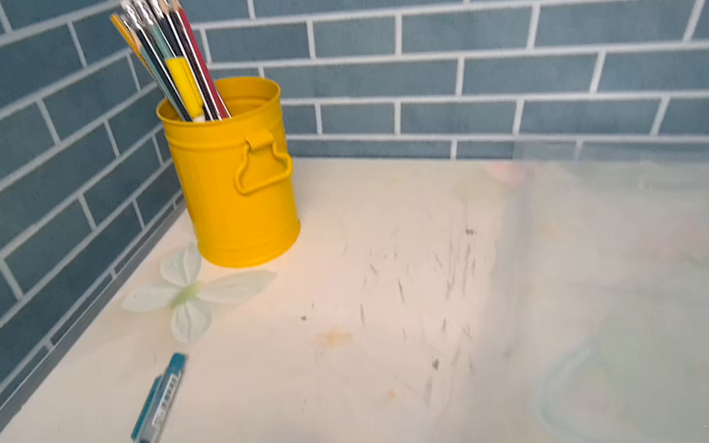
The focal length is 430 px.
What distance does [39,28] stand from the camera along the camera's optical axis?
0.327 m

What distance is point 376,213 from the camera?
0.399 meters

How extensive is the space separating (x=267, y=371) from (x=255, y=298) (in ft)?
0.215

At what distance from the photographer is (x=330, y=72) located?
0.483 metres

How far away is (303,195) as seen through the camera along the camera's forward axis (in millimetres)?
432

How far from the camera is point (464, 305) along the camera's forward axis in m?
0.306

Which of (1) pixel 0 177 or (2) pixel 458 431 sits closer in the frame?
(2) pixel 458 431

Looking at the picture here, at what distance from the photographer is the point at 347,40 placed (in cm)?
46.3

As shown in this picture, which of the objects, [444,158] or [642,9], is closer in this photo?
[642,9]

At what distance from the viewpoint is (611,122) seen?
0.457 metres

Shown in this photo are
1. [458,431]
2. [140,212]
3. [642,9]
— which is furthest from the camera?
[140,212]

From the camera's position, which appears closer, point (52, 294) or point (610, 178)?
point (52, 294)

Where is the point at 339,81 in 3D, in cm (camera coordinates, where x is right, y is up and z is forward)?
(-1.9, 14.5, 48.7)

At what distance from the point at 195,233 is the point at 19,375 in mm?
172

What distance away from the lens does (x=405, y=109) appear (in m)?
0.489

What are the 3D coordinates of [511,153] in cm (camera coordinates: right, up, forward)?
(16.8, 6.8, 49.1)

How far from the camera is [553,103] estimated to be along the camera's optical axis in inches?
18.05

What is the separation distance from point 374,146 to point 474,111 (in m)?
0.115

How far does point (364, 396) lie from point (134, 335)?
0.172m

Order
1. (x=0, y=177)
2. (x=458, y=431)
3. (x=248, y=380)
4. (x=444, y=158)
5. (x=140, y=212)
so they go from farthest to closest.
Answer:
(x=444, y=158) → (x=140, y=212) → (x=0, y=177) → (x=248, y=380) → (x=458, y=431)

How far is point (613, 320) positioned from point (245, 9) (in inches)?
16.90

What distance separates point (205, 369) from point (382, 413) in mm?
116

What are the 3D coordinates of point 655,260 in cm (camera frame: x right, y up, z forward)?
(21.4, -2.7, 33.1)
